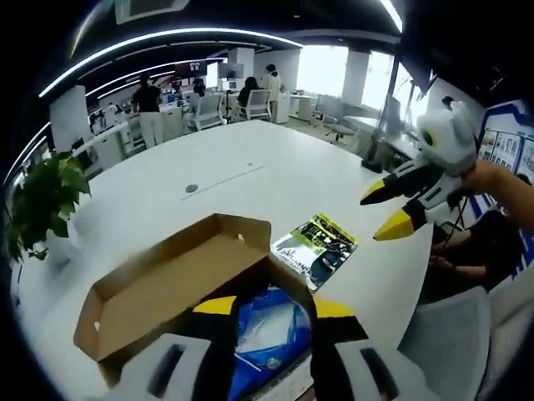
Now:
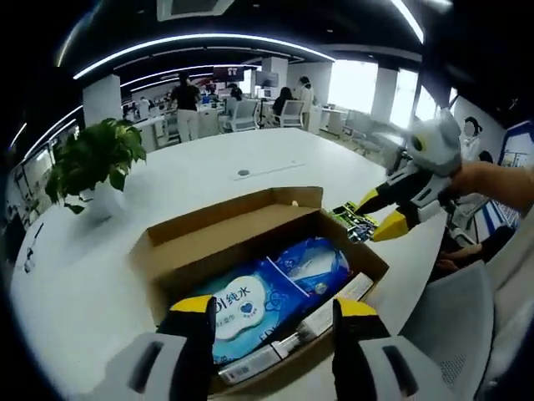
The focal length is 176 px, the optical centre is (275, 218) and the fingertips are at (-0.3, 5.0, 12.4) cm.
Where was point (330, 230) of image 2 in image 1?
[285, 282]
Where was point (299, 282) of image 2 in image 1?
[247, 357]
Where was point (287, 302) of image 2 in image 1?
[236, 377]
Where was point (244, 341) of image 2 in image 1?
out of view
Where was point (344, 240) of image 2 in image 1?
[301, 294]
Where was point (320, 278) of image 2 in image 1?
[272, 352]
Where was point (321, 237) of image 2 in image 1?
[276, 287]
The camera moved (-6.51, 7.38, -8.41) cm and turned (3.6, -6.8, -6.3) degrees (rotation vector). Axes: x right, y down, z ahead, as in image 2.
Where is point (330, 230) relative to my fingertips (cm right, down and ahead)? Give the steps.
Same point in image 1: (285, 282)
Lens distortion: small
Without the rotation = (285, 282) rotated by (-3.6, 6.8, 6.3) degrees = (299, 298)
Disparity in y = 298 - 230 = 68 px
Pixels from centre = 298 - 218 = 80 px
Depth = (focal length * move down - pixels from centre * move ahead) / disparity = (176 * 7.38 - 80 * (-8.41)) / 68 = (1298.88 - (-672.8)) / 68 = 1971.68 / 68 = 29.0 cm
Right of the camera ~ 9.5 cm
Down from the camera ~ 2.2 cm
Offset = (right, down, depth) - fingertips = (9.5, 2.2, 29.0) - (-0.3, 5.0, 12.4) = (9.8, -2.8, 16.6) cm
Would the fingertips close on that exact spot? no
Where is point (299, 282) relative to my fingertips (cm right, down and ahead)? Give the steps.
Same point in image 1: (247, 357)
Lens distortion: too large to triangulate
Depth by eye ~ 23.2 cm
Right of the camera ~ 3.3 cm
Down from the camera ~ 8.9 cm
Offset = (right, down, depth) - fingertips = (3.3, 8.9, 23.2) - (-0.3, 5.0, 12.4) = (3.6, 3.9, 10.8) cm
Would the fingertips close on that exact spot? no
